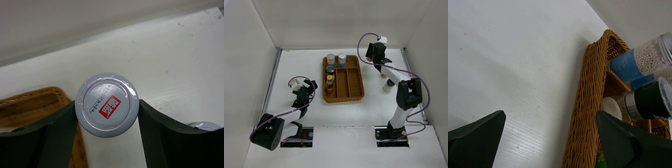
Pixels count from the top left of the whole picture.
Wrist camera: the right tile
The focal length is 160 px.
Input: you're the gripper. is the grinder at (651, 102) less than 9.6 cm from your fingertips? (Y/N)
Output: N
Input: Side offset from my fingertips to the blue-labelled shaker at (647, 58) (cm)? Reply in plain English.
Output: The TCP must translate sideways to align with the blue-labelled shaker at (647, 58), by 16.6 cm right.
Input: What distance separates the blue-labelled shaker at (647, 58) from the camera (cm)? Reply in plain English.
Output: The picture puts the blue-labelled shaker at (647, 58) at a depth of 26.8 cm.
